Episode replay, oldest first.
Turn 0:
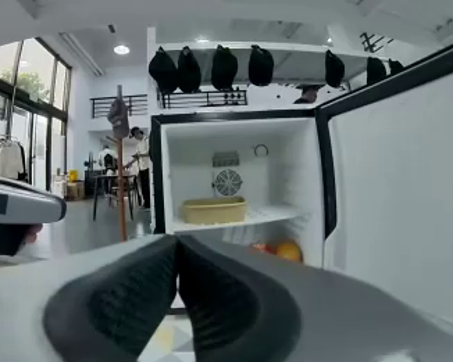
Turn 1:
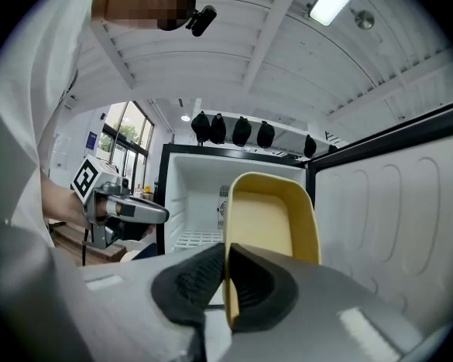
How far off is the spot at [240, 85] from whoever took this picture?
171.1 cm
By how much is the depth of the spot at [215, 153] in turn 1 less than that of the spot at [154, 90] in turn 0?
78.1 cm
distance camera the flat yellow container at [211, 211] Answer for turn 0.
53.2 cm
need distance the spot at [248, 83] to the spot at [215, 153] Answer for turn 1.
184.0 cm
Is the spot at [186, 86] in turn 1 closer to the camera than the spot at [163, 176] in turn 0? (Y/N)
N
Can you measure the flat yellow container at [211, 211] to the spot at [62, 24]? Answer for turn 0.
240.8 cm
